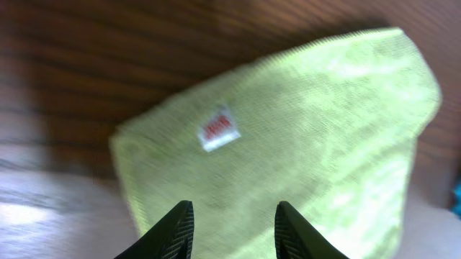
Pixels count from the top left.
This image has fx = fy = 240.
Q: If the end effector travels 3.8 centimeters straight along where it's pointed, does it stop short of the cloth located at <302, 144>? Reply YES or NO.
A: YES.
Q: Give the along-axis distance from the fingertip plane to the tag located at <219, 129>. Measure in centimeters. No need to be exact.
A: It's 5 centimeters.
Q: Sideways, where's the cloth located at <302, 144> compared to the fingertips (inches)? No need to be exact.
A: Approximately 2 inches to the right.
